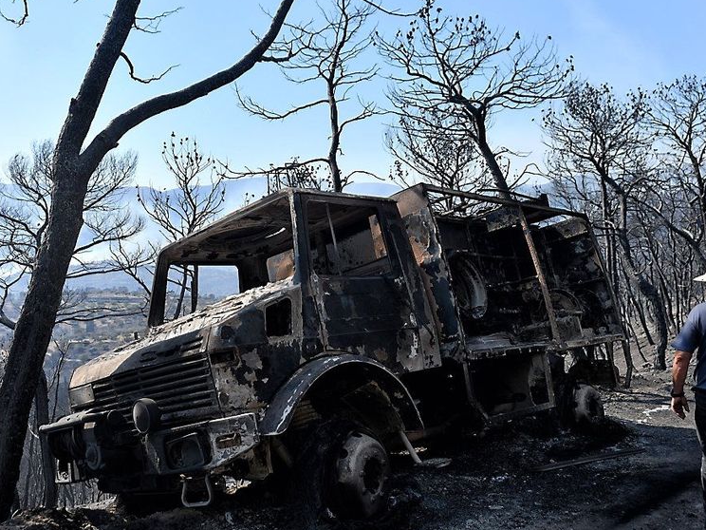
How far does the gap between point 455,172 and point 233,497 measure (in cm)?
1438

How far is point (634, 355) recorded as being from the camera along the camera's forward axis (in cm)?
2814

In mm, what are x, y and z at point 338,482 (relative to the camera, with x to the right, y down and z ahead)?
(-104, 1509, 4411)

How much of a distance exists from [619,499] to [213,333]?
3624 mm

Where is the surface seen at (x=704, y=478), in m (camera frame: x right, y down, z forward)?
(2.33, 1.41, 4.23)

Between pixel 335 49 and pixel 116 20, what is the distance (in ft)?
26.7

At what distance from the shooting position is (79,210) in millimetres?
6234

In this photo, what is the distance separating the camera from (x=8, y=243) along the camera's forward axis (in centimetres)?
1732

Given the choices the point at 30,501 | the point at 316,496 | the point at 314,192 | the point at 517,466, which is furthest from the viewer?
the point at 30,501

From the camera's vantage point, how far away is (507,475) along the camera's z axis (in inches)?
247

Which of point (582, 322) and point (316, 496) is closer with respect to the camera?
point (316, 496)

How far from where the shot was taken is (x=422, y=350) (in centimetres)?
578

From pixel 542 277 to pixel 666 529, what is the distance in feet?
11.2

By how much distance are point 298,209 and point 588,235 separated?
5720mm

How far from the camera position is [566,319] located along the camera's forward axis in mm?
8290

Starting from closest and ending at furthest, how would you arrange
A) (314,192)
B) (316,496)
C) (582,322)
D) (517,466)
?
(316,496) < (314,192) < (517,466) < (582,322)

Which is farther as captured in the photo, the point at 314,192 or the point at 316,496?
the point at 314,192

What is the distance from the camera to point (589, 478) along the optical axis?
19.8 ft

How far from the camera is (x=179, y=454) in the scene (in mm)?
4299

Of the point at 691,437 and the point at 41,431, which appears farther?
the point at 691,437

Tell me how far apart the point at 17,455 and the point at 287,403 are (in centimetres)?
311

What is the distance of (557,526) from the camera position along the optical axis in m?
4.71

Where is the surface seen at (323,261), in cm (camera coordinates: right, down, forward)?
(-27, -3, 581)
